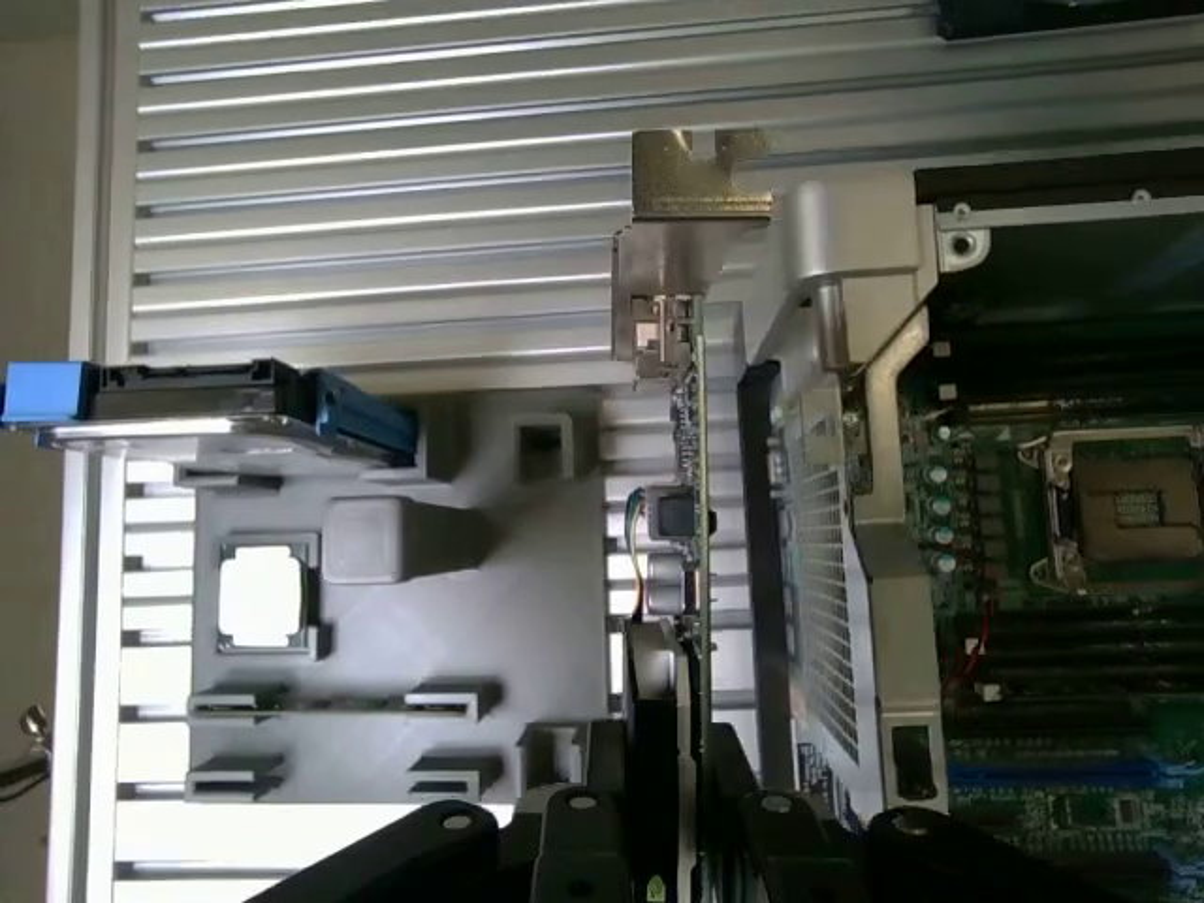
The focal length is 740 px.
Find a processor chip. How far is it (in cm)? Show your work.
Position in the image: (1139, 503)
Edge pixels: (1135, 459), (1140, 560)
Apparent size = √((1140 − 1135)² + (560 − 459)²) = 101 px
Actual size ≈ 4.7 cm
Distance from the camera = focal length × actual size ÷ apparent size = 740 × 4.7 ÷ 101 = 34.4 cm
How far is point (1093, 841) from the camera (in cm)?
33.0
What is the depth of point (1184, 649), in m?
0.332
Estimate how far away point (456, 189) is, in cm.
41.0
